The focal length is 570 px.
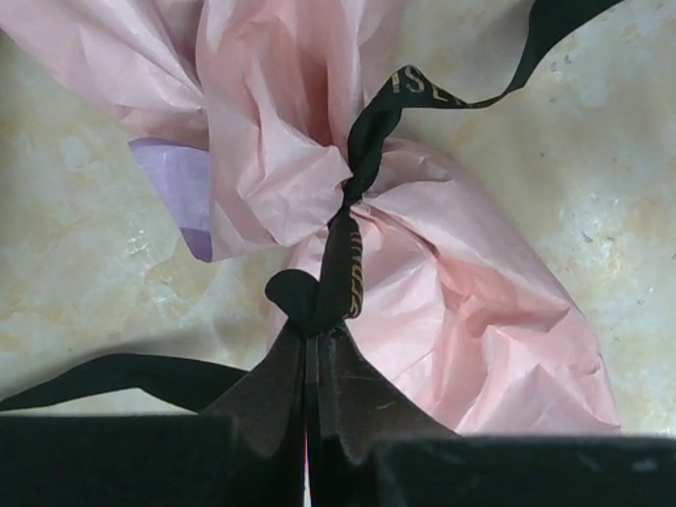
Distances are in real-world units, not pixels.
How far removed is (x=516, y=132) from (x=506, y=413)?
0.134m

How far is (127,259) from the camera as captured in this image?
11.24 inches

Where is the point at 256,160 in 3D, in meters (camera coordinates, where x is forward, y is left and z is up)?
(0.191, 0.028, 0.031)

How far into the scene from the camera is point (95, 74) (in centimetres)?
19.4

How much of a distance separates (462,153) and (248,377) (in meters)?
0.208

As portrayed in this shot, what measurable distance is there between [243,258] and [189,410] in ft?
0.296

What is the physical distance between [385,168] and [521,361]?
11.5 centimetres

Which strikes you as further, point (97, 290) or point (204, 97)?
point (97, 290)

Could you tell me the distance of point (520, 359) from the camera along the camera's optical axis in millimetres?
266

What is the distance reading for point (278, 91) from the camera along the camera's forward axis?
194 mm

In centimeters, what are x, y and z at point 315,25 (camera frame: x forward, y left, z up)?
(19.4, 0.8, 7.8)

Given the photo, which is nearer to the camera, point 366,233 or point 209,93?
point 209,93

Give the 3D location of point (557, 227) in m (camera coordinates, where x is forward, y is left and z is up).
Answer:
(0.289, -0.110, 0.013)

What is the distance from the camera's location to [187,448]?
32 mm

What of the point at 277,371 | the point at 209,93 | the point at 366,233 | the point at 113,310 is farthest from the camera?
the point at 113,310

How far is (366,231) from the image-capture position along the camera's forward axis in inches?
8.81

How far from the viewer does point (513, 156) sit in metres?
0.279

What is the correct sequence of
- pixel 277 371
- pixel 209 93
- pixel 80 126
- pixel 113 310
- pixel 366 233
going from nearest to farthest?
pixel 277 371
pixel 209 93
pixel 366 233
pixel 80 126
pixel 113 310

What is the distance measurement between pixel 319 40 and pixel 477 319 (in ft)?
0.465

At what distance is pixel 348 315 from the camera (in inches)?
5.56

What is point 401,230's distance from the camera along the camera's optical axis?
8.71 inches

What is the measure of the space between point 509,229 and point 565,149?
0.242 ft

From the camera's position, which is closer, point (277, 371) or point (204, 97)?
point (277, 371)
